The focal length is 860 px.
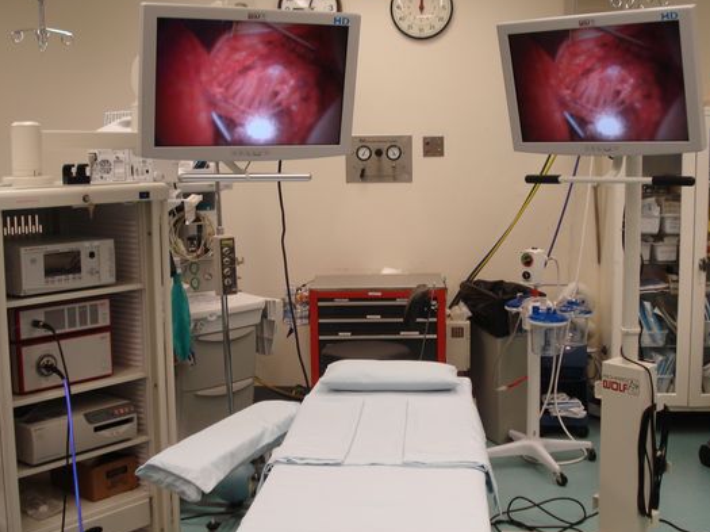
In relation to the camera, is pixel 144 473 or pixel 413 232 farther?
pixel 413 232

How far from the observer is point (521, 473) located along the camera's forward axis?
3.79 m

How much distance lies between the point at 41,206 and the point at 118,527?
3.50 ft

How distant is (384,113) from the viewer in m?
4.65

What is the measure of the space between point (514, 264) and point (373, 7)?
5.23 feet

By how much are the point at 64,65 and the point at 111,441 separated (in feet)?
8.68

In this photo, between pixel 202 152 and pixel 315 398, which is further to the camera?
pixel 315 398

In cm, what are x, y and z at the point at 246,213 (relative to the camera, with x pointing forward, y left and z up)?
(475, 60, 29)

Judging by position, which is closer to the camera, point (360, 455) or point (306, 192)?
point (360, 455)

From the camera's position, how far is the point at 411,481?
213 cm

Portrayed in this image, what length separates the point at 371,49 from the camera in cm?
463

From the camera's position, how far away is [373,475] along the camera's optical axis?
85.6 inches

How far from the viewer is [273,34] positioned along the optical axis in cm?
231

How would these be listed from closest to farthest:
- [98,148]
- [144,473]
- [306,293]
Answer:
[144,473]
[98,148]
[306,293]

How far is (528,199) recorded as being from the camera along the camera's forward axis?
15.2 feet

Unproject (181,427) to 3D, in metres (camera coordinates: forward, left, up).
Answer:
(3.61, 0.73, -0.68)

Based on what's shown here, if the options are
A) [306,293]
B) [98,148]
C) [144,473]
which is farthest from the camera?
[306,293]

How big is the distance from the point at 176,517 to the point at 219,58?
1.51 m

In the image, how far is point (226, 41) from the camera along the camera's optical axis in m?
2.28

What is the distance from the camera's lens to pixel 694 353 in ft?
13.7

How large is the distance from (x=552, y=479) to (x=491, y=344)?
0.75m

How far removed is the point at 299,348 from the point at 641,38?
2.81 m

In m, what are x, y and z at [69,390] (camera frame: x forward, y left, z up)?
(2.56, 0.86, -0.37)
